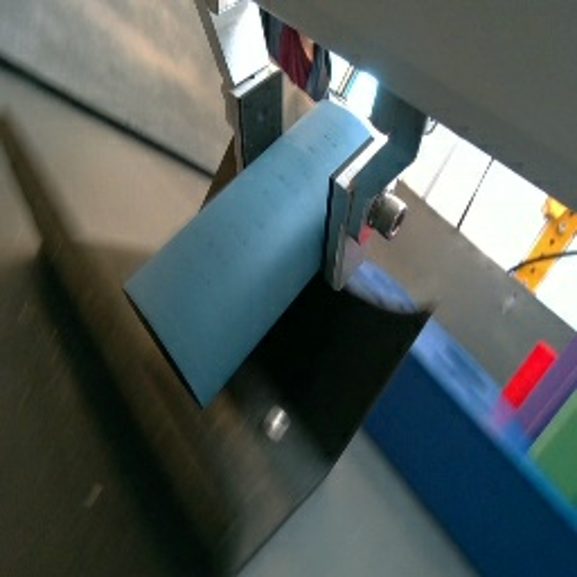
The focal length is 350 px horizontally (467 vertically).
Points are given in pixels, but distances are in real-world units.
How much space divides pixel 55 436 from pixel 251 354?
0.092m

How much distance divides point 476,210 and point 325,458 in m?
2.088

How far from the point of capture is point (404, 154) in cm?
10.1

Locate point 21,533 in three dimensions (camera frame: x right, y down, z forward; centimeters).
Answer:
(-5.6, 3.9, 7.5)

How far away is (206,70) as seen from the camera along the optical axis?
43.4cm

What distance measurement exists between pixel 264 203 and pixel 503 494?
17.0cm

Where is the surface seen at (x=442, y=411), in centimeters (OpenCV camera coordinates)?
(9.0, 5.2, 19.6)

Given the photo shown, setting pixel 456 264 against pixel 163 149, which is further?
pixel 456 264

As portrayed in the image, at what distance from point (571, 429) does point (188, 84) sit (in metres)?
0.410

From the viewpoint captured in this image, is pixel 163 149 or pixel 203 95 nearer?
pixel 163 149

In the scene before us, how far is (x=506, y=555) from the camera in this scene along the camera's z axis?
17.9 cm

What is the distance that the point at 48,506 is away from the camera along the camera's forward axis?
81 millimetres

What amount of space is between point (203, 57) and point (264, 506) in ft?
1.392

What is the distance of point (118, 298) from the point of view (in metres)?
0.139

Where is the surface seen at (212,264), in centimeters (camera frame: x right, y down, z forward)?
(-2.1, -0.5, 10.8)

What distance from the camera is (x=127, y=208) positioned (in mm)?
218

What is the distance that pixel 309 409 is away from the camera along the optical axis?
0.158 meters

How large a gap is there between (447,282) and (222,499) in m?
0.511

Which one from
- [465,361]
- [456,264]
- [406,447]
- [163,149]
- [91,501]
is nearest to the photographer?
[91,501]

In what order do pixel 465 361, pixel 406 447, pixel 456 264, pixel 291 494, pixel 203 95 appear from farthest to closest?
1. pixel 456 264
2. pixel 203 95
3. pixel 465 361
4. pixel 406 447
5. pixel 291 494

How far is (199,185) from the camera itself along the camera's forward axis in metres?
0.367

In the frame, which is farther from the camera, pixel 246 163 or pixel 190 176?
pixel 190 176

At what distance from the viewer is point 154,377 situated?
123mm
